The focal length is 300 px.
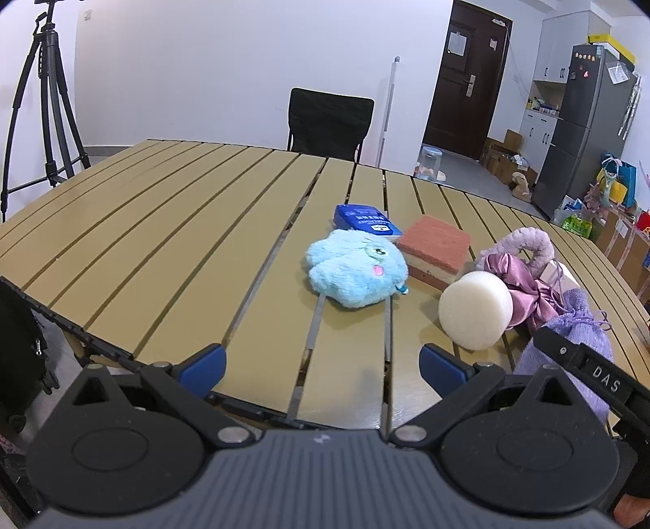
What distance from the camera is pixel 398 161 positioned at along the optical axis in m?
1.679

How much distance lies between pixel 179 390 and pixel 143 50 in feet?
7.817

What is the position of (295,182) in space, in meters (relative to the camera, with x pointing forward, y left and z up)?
(0.469, 0.047, 0.144)

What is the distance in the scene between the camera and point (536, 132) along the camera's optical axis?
2750 mm

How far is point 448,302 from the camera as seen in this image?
226mm

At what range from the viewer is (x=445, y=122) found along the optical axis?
3.361m

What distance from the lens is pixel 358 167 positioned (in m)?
0.584

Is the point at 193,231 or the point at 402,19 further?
the point at 402,19

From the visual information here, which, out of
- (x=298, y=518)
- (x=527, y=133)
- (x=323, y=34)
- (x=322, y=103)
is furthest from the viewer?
(x=527, y=133)

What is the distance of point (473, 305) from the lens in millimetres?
208

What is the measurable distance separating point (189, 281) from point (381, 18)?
1.736 m

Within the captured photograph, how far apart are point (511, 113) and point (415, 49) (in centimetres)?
282.5

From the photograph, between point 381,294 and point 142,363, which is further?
point 381,294

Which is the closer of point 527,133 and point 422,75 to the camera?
point 422,75

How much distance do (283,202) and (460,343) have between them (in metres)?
0.289

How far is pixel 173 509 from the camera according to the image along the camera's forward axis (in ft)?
0.112

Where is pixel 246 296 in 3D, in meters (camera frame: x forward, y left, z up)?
(0.249, 0.066, -0.019)

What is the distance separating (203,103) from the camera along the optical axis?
161.1 cm

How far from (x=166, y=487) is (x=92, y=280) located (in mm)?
271

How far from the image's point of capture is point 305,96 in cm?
113.6

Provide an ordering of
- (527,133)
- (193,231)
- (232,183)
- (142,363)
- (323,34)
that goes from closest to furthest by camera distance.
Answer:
1. (142,363)
2. (193,231)
3. (232,183)
4. (323,34)
5. (527,133)

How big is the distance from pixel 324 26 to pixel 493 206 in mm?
1460

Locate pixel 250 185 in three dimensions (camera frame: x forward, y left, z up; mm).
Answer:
(435, 111, 131)
